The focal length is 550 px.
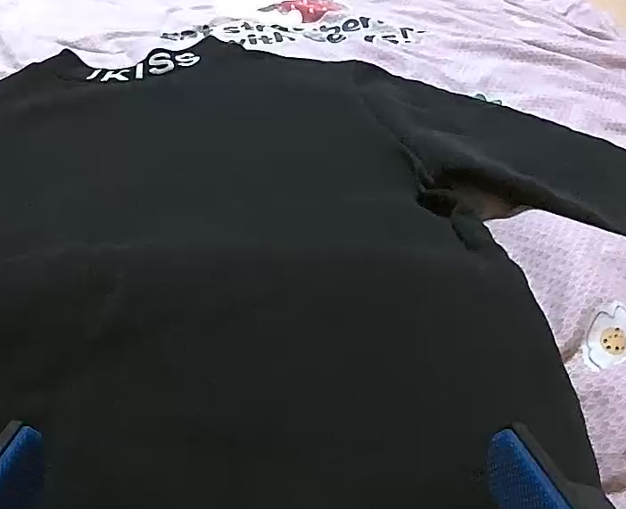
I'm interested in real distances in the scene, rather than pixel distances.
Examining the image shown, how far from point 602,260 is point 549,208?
5.1 centimetres

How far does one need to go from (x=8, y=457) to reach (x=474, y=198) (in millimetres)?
259

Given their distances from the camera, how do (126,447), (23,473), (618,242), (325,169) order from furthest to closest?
1. (325,169)
2. (618,242)
3. (126,447)
4. (23,473)

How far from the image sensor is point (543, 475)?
0.09 meters

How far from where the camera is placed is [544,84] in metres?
0.43

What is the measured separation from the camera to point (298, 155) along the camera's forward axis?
12.37 inches

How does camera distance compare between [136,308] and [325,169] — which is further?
[325,169]

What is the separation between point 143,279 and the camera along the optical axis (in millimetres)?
228

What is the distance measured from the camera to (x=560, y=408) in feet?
0.60

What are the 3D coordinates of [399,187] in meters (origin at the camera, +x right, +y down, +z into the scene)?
(0.048, -0.037, 0.299)

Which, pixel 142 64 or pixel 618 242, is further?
pixel 142 64

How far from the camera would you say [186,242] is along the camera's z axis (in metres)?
0.25

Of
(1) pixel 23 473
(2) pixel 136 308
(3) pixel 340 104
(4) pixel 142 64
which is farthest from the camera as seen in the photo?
(4) pixel 142 64

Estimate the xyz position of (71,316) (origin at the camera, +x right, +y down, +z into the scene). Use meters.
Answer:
(-0.100, 0.025, 0.210)

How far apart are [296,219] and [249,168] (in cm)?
5.2

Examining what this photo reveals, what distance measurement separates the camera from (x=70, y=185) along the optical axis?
284 millimetres

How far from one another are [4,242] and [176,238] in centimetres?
9.1

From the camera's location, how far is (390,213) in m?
0.28

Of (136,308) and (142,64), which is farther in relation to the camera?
(142,64)

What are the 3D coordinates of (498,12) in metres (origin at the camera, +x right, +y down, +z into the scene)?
(0.221, -0.284, 0.575)

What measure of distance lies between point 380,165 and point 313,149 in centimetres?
4.1

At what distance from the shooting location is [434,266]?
0.784 feet

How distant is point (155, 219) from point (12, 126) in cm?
17.1
